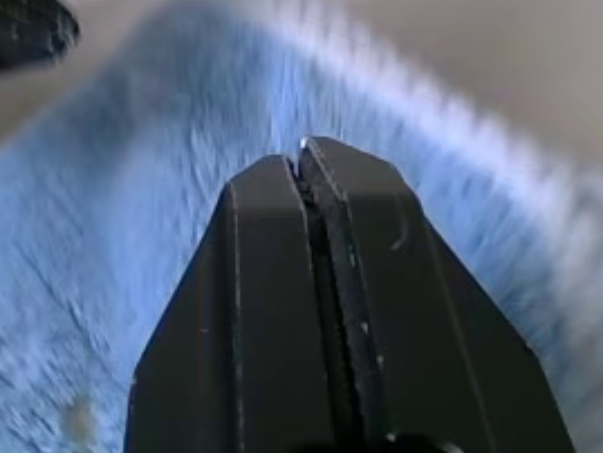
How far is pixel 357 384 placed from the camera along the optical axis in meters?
0.064

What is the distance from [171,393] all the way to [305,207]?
0.023 m

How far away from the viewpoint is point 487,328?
0.069 meters

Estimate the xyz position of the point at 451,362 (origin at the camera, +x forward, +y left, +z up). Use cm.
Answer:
(6.6, -1.1, -1.0)

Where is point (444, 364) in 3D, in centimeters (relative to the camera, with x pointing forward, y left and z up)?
(6.6, -1.0, -1.0)

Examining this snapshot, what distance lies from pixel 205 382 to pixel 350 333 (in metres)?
0.011

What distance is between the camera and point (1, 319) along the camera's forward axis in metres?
0.151

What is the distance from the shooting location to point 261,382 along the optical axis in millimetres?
63

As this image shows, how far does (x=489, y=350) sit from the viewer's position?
68 millimetres

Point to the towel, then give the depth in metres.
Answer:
(48, 328), 0.146 metres

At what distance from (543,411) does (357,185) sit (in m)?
0.026

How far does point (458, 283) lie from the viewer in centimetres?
7.2

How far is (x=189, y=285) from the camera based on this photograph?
7.2cm

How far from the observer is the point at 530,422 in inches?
2.52
